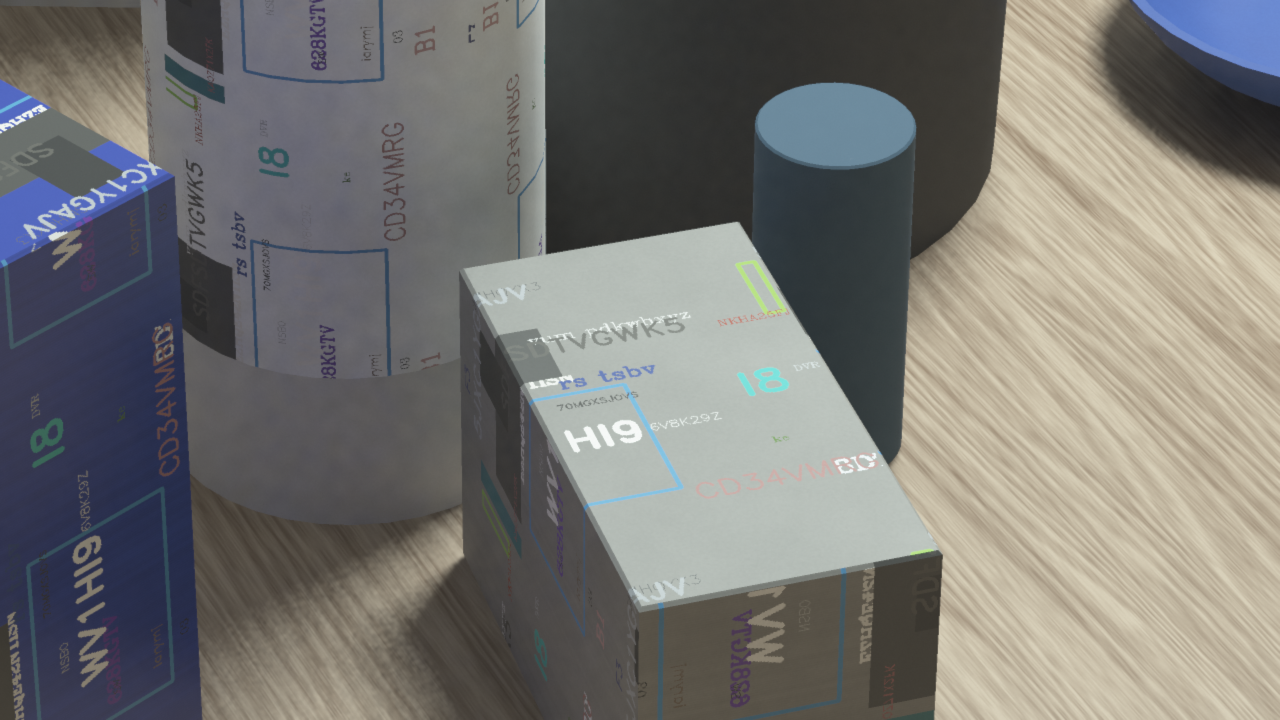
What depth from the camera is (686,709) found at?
3.352 feet

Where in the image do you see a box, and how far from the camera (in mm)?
(683, 495), 1034 mm

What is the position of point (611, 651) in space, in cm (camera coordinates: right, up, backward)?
(-0.6, -5.8, -103.0)

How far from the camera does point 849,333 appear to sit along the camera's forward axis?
114.5cm

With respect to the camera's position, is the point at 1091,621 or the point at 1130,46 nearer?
the point at 1091,621

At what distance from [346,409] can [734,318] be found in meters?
0.100

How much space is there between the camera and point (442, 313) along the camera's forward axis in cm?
112.8

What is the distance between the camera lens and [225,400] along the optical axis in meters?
1.145

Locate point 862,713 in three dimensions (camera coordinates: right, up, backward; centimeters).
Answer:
(4.5, -7.1, -103.7)

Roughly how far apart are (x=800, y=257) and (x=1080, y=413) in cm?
9.4

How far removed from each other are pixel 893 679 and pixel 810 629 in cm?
2.5

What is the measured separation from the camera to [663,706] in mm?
1020

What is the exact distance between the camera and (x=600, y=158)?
119.8 cm

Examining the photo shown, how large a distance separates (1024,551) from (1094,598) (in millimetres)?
22

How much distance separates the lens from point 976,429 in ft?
3.892

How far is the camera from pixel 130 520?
3.293ft

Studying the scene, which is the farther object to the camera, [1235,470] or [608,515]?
[1235,470]

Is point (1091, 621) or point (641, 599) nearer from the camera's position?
point (641, 599)
